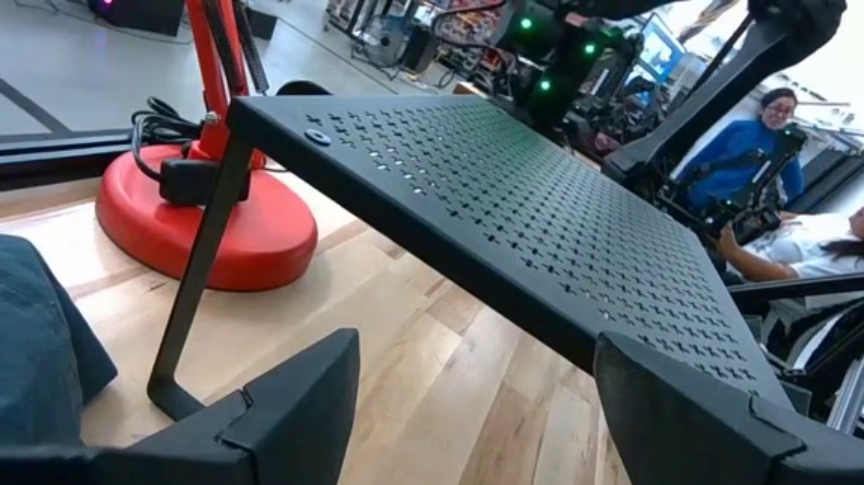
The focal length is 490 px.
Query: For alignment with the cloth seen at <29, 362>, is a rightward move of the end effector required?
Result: No.
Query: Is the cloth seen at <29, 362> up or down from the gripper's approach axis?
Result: Down.
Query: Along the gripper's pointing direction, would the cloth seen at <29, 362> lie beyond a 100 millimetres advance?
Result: No.
